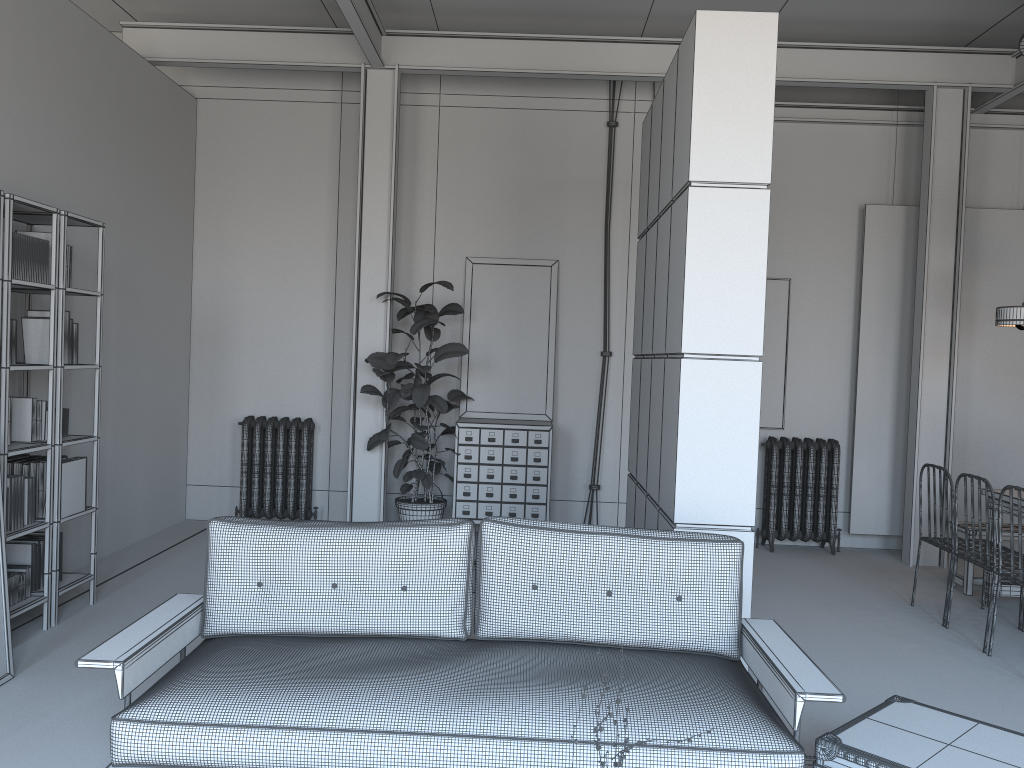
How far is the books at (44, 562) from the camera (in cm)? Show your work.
Opposite edges: (39, 531), (38, 588)
Actual size ~ 32.4 cm
Size in pixels = sqrt((39 - 38)**2 + (588 - 531)**2) = 57 px
Focal length ~ 890 px
Distance from the camera = focal length * actual size / size in pixels = 890 * 32.4 / 57 = 505.9 cm
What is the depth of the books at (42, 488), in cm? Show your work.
Opposite edges: (42, 456), (43, 520)
Actual size ~ 36.5 cm
Size in pixels = sqrt((43 - 42)**2 + (520 - 456)**2) = 64 px
Distance from the camera = focal length * actual size / size in pixels = 890 * 36.5 / 64 = 507.6 cm
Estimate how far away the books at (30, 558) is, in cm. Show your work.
Opposite edges: (32, 536), (32, 592)
Actual size ~ 30.7 cm
Size in pixels = 592 - 536 = 56 px
Distance from the camera = focal length * actual size / size in pixels = 890 * 30.7 / 56 = 487.9 cm
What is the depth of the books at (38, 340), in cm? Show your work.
Opposite edges: (35, 316), (36, 364)
Actual size ~ 26.2 cm
Size in pixels = sqrt((36 - 35)**2 + (364 - 316)**2) = 48 px
Distance from the camera = focal length * actual size / size in pixels = 890 * 26.2 / 48 = 485.8 cm
